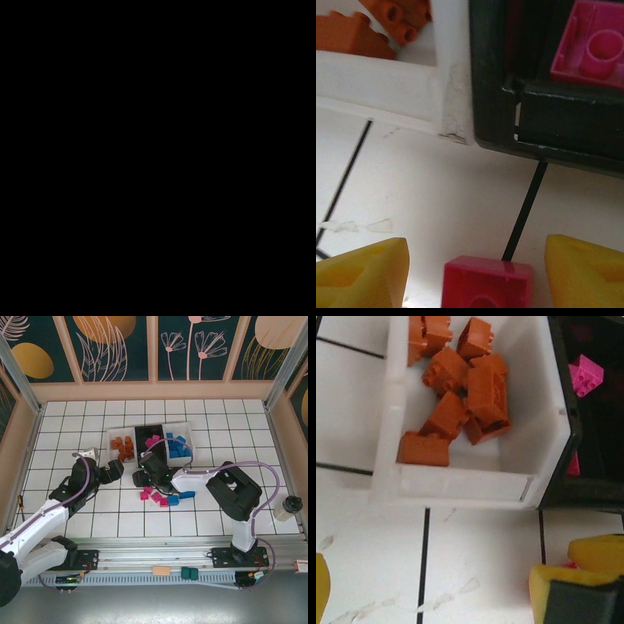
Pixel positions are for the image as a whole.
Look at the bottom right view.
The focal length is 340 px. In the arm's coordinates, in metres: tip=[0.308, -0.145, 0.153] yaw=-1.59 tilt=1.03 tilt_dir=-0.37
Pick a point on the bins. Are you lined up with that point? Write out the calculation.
Bins: at (464, 483)
Going straight down, the gripper lands at: (378, 596)
Gap right in the picture ~ 0.036 m
Gap up in the picture ~ 0.067 m
Picture right, in the arm's axes = (cos(yaw), sin(yaw)) = (cos(-1.59), sin(-1.59)) = (-0.019, -1.000)
Picture up, in the arm's axes = (-sin(yaw), cos(yaw)) = (1.000, -0.019)
Move = gap right * picture right + gap up * picture up = 0.036 * (-0.019, -1.000) + 0.067 * (1.000, -0.019) = (0.066, -0.037) m
Goal = tip + move = (0.308, -0.145) + (0.066, -0.037) = (0.374, -0.182) m
Distance to move = sqrt(0.066**2 + (-0.037)**2) = 0.076 m
Lined up (within 0.02 m)? 0.076 >= 0.02, so no
